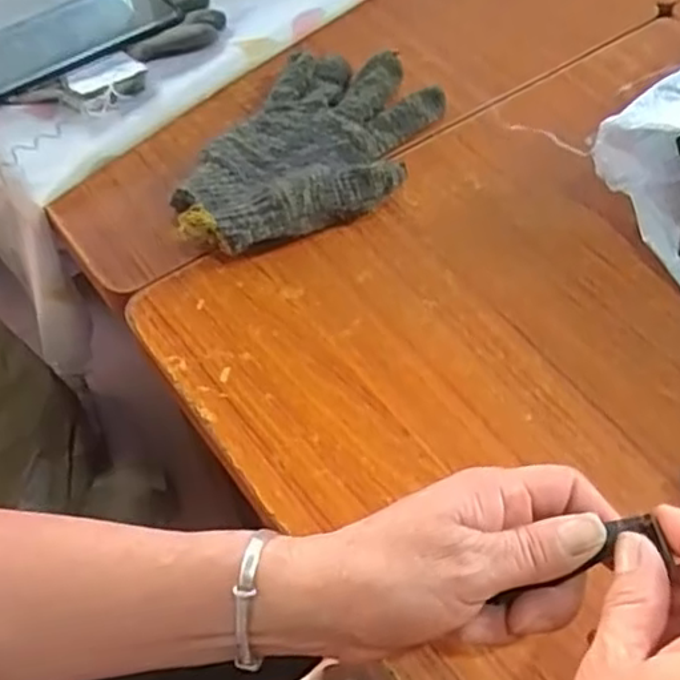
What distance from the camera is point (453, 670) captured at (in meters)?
0.361

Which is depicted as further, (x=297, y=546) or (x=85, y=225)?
(x=85, y=225)

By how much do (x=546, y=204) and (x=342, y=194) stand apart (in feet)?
0.455

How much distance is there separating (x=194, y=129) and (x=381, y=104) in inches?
5.33

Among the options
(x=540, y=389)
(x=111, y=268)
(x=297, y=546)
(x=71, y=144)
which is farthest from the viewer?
(x=71, y=144)

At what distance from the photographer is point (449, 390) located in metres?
0.446

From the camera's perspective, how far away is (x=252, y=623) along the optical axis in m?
0.314

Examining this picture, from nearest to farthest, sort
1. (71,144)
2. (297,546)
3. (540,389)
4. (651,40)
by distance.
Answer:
(297,546)
(540,389)
(71,144)
(651,40)

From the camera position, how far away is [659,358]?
44.9 cm

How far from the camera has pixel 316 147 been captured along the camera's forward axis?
534 millimetres

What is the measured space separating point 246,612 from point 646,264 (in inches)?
13.12

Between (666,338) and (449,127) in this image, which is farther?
(449,127)

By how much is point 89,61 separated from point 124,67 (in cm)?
2.4

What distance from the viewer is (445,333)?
1.538ft

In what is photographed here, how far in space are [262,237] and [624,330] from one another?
0.226 metres

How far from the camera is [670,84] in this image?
0.471m

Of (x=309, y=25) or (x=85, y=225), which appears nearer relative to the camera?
(x=85, y=225)

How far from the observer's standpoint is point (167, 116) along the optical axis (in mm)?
568

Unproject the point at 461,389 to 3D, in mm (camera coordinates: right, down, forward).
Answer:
(70, 28, 446)

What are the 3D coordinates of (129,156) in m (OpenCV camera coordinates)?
(-0.143, -0.126, 0.548)

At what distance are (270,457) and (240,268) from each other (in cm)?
13.4

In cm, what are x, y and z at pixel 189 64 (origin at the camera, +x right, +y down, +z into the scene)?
(-11.3, -20.8, 60.2)

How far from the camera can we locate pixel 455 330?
47.0 cm
